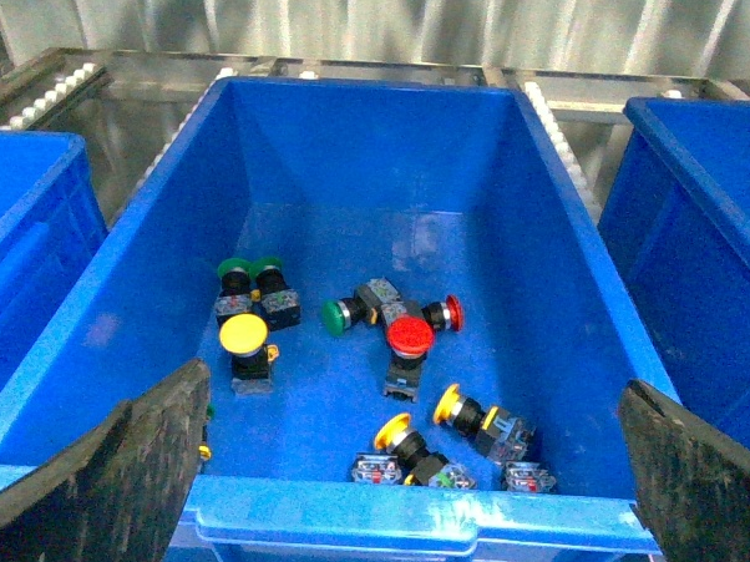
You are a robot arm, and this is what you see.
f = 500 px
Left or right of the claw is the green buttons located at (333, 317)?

Left.

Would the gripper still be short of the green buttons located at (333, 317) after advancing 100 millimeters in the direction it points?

Yes.

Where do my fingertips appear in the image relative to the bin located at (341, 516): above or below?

Above.

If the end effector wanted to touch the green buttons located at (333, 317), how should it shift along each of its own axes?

Left by 4.1 centimeters, down by 21.9 centimeters, forward by 33.8 centimeters.

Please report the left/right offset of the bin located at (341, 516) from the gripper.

Left by 1.9 centimeters.

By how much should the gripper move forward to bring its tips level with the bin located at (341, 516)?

About 5.5 centimeters.

